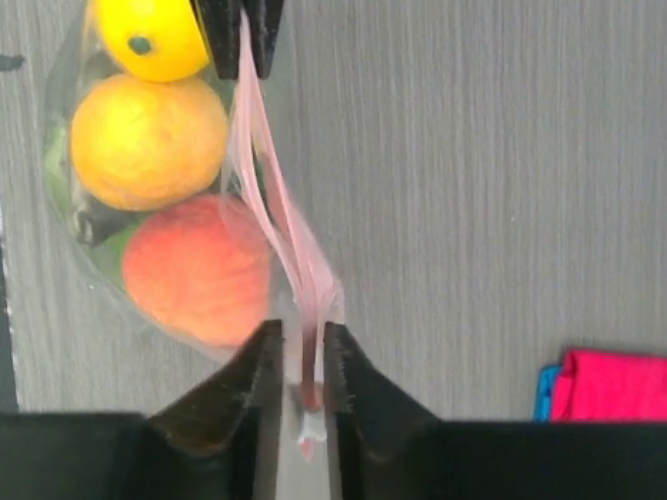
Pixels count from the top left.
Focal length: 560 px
Measured from the fingertips, the yellow lemon at (139, 3) is 11.8 cm away.
